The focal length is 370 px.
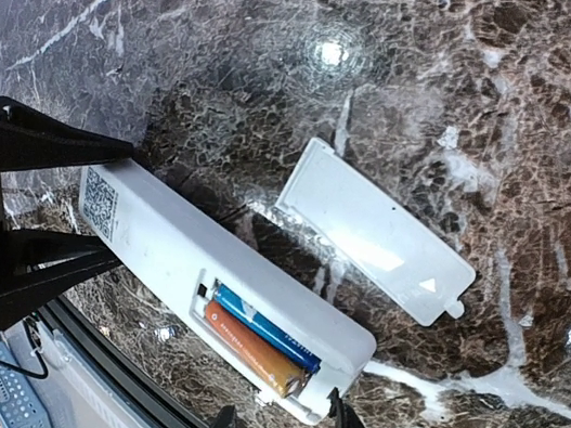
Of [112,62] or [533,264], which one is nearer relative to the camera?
[533,264]

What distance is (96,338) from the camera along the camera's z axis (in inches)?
9.80

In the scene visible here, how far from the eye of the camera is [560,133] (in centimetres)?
7.3

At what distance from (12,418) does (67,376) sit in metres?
0.308

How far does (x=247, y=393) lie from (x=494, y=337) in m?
0.113

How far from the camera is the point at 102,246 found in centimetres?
16.6

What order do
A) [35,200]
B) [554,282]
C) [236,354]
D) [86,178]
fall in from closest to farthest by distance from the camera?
[554,282]
[236,354]
[86,178]
[35,200]

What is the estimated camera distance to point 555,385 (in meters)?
0.082

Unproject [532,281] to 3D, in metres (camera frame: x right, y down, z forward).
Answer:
(0.066, 0.017, 0.083)

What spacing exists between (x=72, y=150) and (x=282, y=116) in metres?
0.086

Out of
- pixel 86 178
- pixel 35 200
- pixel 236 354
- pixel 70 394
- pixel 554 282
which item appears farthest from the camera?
pixel 70 394

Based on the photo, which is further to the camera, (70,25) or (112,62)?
(70,25)

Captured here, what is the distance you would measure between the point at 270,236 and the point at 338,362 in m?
0.051

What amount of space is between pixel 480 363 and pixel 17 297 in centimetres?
17.9

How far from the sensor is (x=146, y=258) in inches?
5.48

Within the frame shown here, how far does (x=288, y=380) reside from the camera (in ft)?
0.339

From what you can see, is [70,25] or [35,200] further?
[35,200]

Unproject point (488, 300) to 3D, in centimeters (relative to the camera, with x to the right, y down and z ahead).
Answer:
(5.7, 2.4, 9.1)

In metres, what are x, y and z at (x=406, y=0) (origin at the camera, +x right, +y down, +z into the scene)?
(0.033, -0.059, 0.087)

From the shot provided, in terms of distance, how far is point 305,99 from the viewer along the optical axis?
0.111 metres

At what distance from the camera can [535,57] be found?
7.2 centimetres

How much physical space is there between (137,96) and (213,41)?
53 millimetres

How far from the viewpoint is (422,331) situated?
10.4cm
